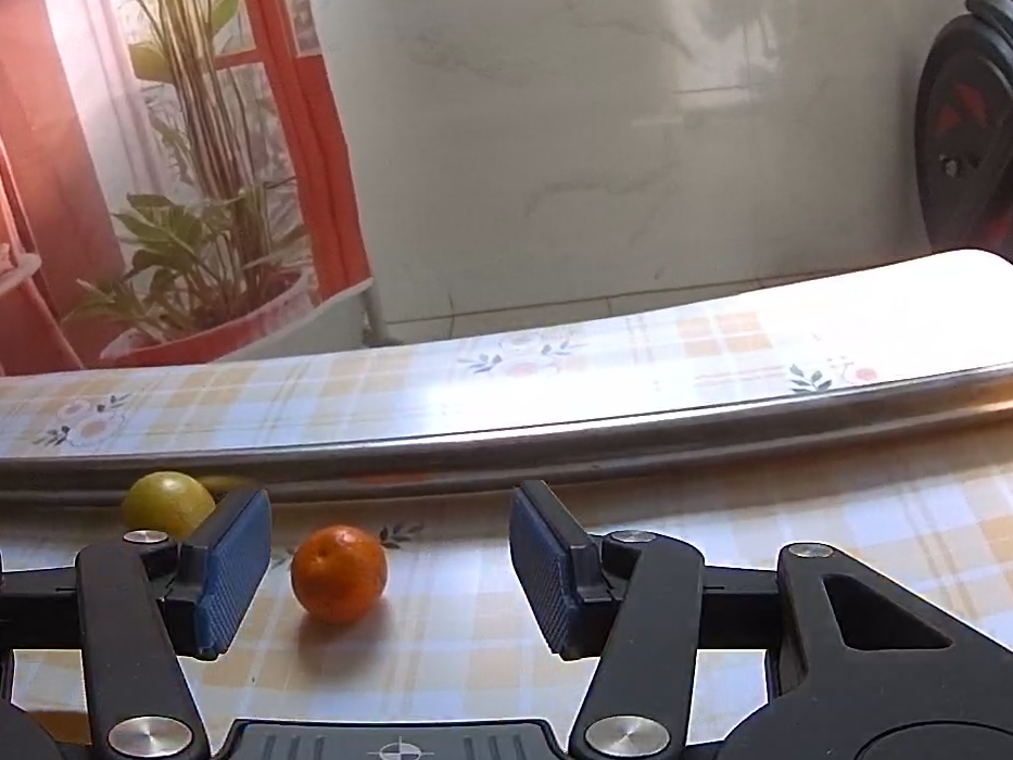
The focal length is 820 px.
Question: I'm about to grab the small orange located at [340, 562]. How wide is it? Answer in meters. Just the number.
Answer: 0.037

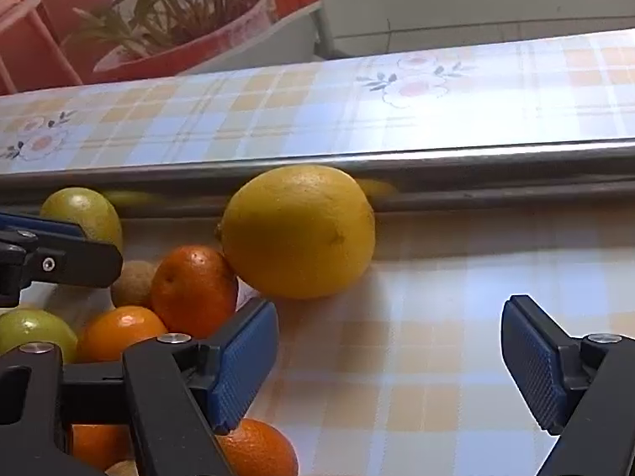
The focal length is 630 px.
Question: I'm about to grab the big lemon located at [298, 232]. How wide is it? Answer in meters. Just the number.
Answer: 0.063

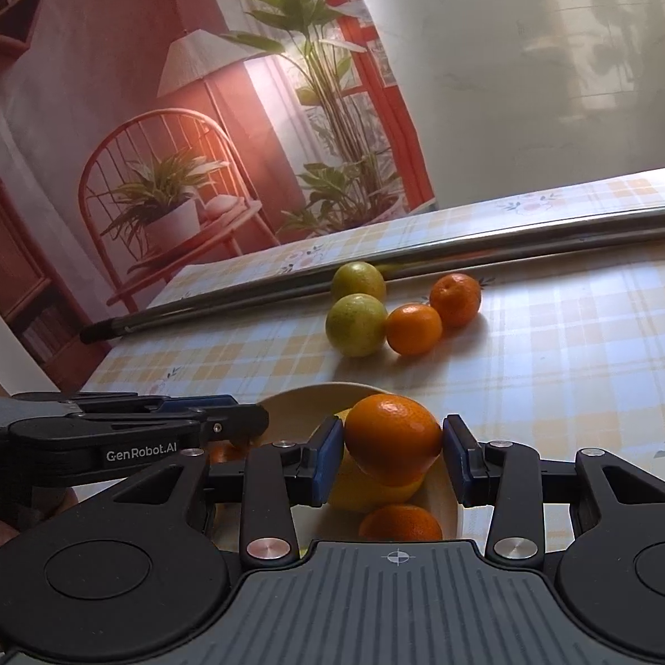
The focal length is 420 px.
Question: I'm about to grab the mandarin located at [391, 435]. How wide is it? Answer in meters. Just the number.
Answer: 0.031

